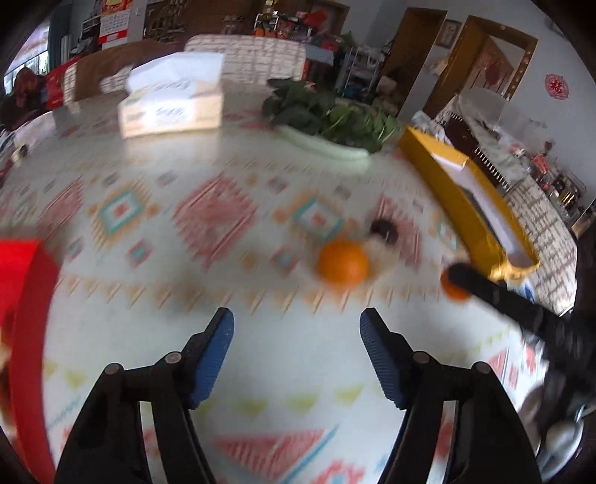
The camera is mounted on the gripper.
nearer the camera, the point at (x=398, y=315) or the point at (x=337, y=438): The point at (x=337, y=438)
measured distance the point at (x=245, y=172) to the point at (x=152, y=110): 15.6 centimeters
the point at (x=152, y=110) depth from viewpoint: 19.9 centimeters
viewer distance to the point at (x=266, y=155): 24.8 centimeters
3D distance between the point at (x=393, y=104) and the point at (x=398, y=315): 340.0 centimeters
